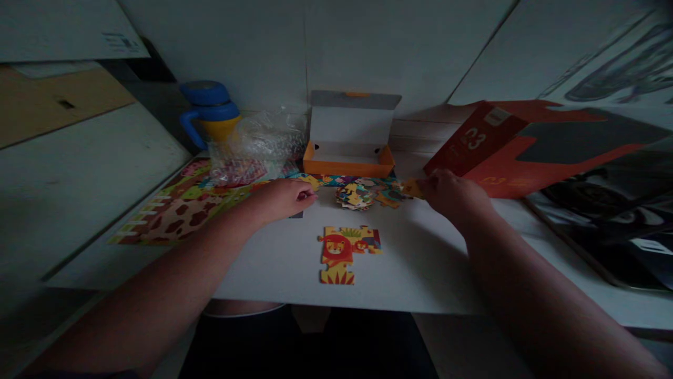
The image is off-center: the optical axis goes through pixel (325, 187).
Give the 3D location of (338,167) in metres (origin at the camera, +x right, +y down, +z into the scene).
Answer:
(0.034, -0.071, 0.432)

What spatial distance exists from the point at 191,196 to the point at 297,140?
0.997 ft

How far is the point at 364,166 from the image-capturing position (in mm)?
425

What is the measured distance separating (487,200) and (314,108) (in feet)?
1.515

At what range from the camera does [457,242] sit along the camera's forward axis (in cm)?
30.4

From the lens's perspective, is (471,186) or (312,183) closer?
(471,186)

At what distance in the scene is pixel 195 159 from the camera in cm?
47.0

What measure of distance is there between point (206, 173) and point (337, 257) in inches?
16.29

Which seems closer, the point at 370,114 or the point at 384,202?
the point at 384,202

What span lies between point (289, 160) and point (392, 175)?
29.1cm

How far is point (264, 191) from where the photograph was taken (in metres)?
0.261

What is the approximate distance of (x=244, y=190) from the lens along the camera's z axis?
1.251 ft

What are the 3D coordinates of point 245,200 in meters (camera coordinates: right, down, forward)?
(-0.126, 0.028, 0.253)

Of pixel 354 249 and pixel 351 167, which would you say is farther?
pixel 351 167

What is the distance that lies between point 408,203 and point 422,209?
31 millimetres

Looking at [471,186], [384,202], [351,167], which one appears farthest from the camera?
[351,167]

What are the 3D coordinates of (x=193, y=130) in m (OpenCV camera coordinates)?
(-0.312, -0.176, 0.381)

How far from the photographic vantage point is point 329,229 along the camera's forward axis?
0.317 meters

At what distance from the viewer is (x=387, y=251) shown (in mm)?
288

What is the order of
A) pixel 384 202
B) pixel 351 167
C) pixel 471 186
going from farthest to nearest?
pixel 351 167 > pixel 384 202 > pixel 471 186

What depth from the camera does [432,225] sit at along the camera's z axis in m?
0.330

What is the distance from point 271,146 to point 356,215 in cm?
27.6

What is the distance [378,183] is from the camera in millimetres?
419
